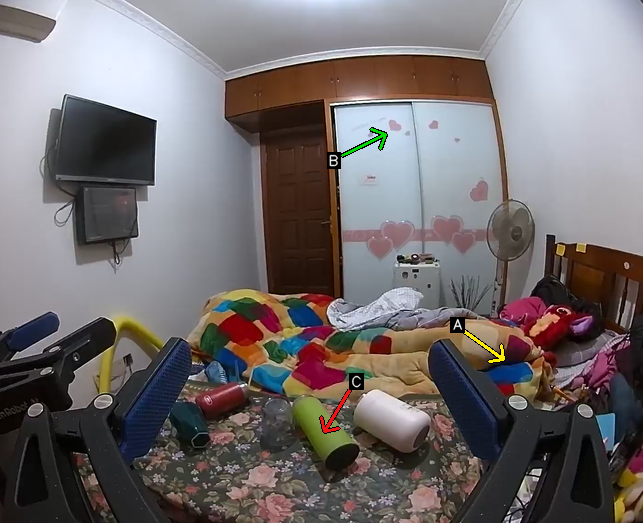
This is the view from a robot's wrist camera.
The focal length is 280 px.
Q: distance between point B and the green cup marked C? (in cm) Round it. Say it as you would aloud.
Two hundred thirty centimetres.
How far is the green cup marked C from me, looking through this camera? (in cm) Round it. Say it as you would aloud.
Forty-three centimetres.
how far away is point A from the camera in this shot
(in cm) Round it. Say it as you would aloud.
Seventy-three centimetres.
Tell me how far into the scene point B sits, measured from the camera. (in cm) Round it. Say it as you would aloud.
Two hundred twenty centimetres.
